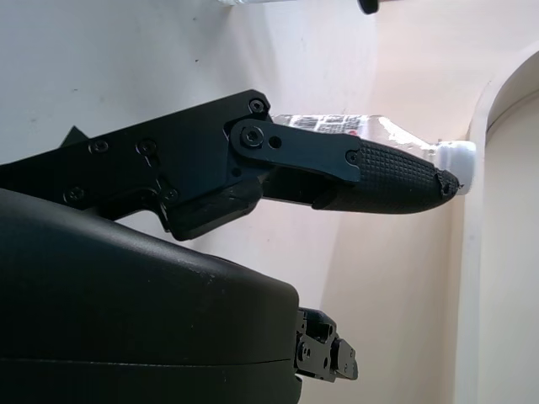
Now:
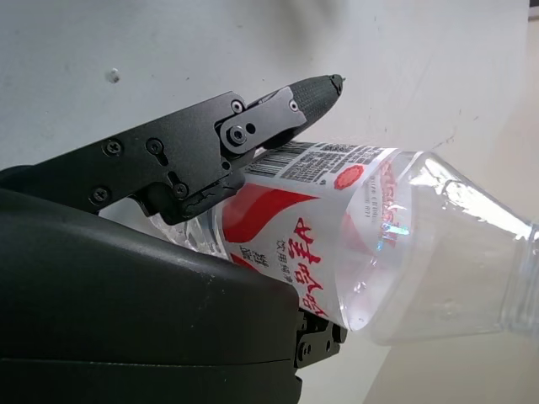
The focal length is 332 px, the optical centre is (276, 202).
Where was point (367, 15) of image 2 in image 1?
[300, 35]
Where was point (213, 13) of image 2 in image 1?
[238, 55]
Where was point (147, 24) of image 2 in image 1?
[216, 70]
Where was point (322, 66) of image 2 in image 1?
[285, 75]
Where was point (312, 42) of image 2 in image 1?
[279, 61]
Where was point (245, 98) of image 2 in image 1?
hidden
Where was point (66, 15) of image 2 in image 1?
[188, 74]
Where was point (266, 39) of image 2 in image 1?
[261, 65]
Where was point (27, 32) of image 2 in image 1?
[176, 88]
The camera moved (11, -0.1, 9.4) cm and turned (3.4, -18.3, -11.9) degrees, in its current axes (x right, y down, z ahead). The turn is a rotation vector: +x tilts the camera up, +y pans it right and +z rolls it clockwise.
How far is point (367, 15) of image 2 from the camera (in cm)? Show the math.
Match in image 1: (300, 35)
Lens distortion: small
Corrected for the turn = (300, 35) rotated by (-3.4, 18.3, 11.9) degrees = (446, 65)
Disparity in x = 446 - 367 = 79 px
Pixels from centre = 446 - 276 = 170 px
Depth = (focal length × move right - pixels from centre × move ahead) / disparity = (332 × 11 - 170 × 9.4) / 79 = (3652 - 1598) / 79 = 2054 / 79 = 26.0 cm
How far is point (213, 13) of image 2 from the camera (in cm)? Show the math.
Match in image 1: (238, 55)
Lens distortion: small
Corrected for the turn = (238, 55) rotated by (-3.4, 18.3, 11.9) degrees = (374, 81)
Disparity in x = 374 - 213 = 161 px
Pixels from centre = 374 - 276 = 98 px
Depth = (focal length × move right - pixels from centre × move ahead) / disparity = (332 × 11 - 98 × 9.4) / 161 = (3652 - 921.2) / 161 = 2730.8 / 161 = 17.0 cm
